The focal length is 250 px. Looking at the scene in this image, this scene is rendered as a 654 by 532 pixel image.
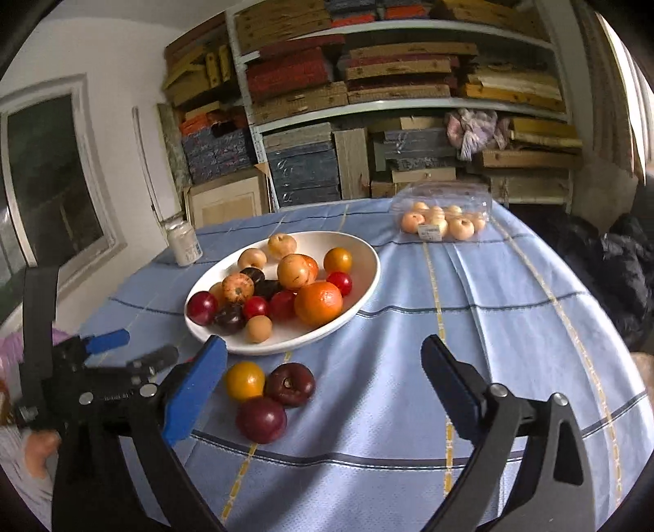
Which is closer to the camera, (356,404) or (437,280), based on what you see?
(356,404)

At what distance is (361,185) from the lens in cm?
132.9

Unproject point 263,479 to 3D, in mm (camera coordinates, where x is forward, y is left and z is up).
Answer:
(133, 44, -153)

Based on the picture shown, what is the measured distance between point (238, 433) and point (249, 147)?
1.532 meters

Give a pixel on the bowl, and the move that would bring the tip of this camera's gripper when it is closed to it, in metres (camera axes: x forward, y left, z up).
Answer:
(367, 262), offset (0.187, -0.055, 0.046)

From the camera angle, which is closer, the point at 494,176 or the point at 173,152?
the point at 494,176

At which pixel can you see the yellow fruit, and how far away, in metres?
[243, 380], 0.184 metres

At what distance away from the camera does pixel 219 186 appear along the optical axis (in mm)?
1383

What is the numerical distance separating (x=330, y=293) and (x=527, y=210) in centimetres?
138.9

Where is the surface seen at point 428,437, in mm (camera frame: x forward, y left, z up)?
(141, -76, -122)

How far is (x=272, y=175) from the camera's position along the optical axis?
1384 millimetres

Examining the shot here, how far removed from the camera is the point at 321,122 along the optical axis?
1.213 m

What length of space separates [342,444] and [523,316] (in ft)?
0.727

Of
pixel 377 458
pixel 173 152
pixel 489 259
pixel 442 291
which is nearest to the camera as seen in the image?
pixel 377 458

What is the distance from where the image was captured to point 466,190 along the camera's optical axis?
1.195ft

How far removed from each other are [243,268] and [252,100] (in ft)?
4.015

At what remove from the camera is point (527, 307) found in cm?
21.1

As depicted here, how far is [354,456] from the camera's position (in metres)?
0.139

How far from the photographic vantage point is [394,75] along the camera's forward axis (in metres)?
0.959
